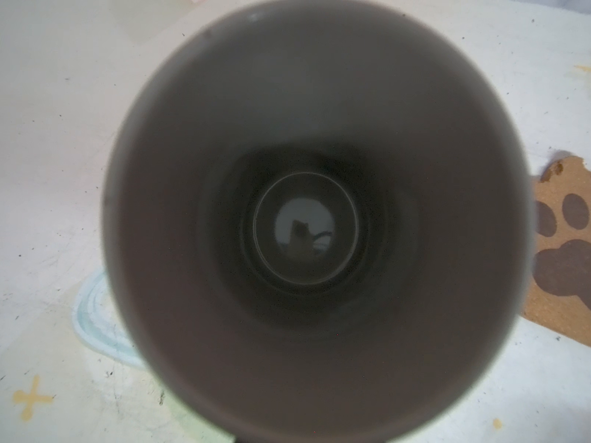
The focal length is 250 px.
### Estimate how far from the lens the spot at (557, 234) is. Use cm.
16.7

### Locate a paw coaster with one point.
(584, 261)

